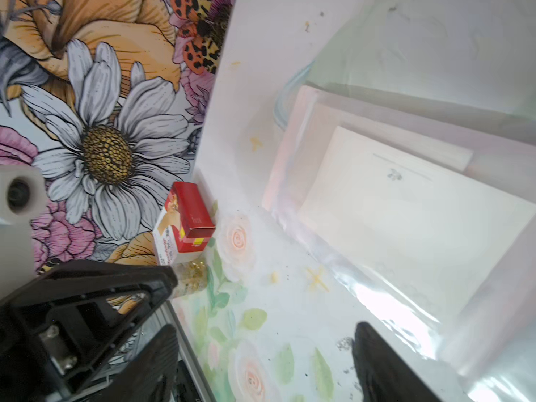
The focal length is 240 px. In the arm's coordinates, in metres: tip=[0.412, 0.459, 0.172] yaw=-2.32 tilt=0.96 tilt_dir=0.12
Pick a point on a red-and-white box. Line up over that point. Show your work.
Red-and-white box: at (189, 223)
Going straight down, the gripper lands at: (397, 277)
Offset right in the image: about -0.287 m
Offset up in the image: about 0.034 m
Image right, in the arm's axes = (cos(yaw), sin(yaw)) = (cos(-2.32), sin(-2.32)) = (-0.681, -0.732)
Image up, in the arm's axes = (-sin(yaw), cos(yaw)) = (0.732, -0.681)
Move = offset right * image right + offset up * image up = -0.287 * (-0.681, -0.732) + 0.034 * (0.732, -0.681) = (0.220, 0.187) m
Goal = tip + move = (0.412, 0.459) + (0.220, 0.187) = (0.632, 0.646) m
Distance to move = sqrt(0.220^2 + 0.187^2) = 0.289 m
Lined up to begin with (within 0.02 m)? 0.289 >= 0.02, so no
